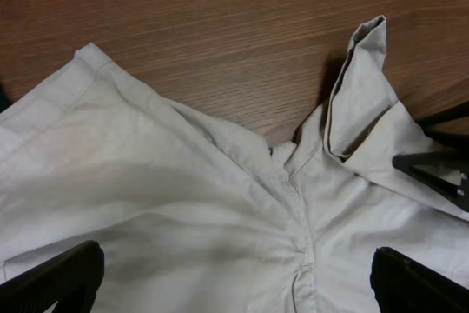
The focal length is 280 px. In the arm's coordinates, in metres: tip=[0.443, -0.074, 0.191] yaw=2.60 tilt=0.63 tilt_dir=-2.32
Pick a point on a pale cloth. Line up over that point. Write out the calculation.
Pale cloth: pixel (240, 226)
Going straight down, the gripper lands at: (210, 222)
Gap right in the picture ≈ 0.030 m
Gap up in the picture ≈ -0.003 m
Picture right, in the arm's axes = (cos(yaw), sin(yaw)) = (cos(2.60), sin(2.60)) = (-0.857, 0.516)
Picture up, in the arm's axes = (-sin(yaw), cos(yaw)) = (-0.516, -0.857)
Move = gap right × picture right + gap up × picture up = 0.030 × (-0.857, 0.516) + (-0.003) × (-0.516, -0.857) = (-0.024, 0.018) m
Target = tip + move = (0.443, -0.074) + (-0.024, 0.018) = (0.419, -0.056) m
Length of the move = √((-0.024)² + 0.018²) = 0.030 m
Lined up to begin with (within 0.02 m)? 0.030 ≥ 0.02, so no
